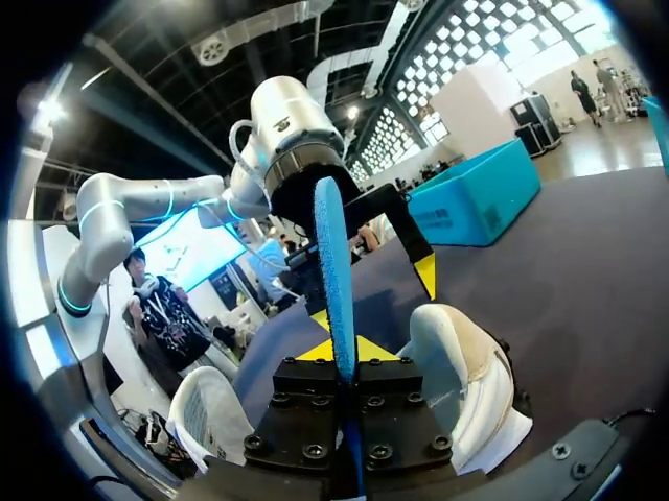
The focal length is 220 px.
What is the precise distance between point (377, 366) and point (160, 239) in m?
2.133

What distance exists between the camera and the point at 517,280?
0.745 feet

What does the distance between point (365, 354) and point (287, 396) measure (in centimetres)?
4.1

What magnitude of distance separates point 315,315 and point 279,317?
0.676 meters

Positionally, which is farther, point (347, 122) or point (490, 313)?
point (347, 122)

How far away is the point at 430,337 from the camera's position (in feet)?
0.322

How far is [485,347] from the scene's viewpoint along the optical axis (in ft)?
0.262

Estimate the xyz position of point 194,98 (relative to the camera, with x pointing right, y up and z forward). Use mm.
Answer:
(-3849, 3945, 3353)

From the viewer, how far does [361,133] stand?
24.917ft

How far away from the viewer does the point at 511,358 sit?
14.6cm

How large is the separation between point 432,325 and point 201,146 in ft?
23.428

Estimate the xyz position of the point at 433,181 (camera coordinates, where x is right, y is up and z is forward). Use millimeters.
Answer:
(298, 269, 710)

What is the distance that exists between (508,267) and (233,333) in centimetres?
404.3

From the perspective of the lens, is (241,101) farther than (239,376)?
Yes

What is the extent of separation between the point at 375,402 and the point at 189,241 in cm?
202.9

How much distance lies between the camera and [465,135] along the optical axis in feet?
15.464

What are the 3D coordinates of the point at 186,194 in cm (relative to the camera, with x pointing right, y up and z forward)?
(-44.1, 16.8, 45.9)

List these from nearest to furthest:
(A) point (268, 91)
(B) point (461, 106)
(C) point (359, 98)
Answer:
(A) point (268, 91), (B) point (461, 106), (C) point (359, 98)

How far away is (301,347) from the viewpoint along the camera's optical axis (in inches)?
17.68

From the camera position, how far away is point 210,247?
1620 millimetres

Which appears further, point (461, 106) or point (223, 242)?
point (461, 106)

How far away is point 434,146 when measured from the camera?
6038 mm

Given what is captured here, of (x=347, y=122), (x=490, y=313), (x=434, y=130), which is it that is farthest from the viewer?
(x=347, y=122)
